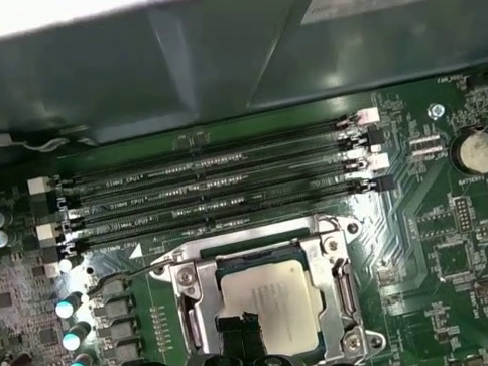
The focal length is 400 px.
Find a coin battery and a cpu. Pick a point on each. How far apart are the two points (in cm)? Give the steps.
Coin battery: at (475, 148), depth ≈ 18.7 cm
Cpu: at (273, 300), depth ≈ 18.2 cm
Offset across the image ≈ 11.9 cm
Depth offset = 18.7 − 18.2 = 0.5 cm
Straight-line distance = √(offset across the image² + depth offset²) = √(11.9² + 0.5²) = 11.9 cm
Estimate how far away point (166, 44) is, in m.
0.088
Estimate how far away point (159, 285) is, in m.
0.189
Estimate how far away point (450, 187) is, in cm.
19.2
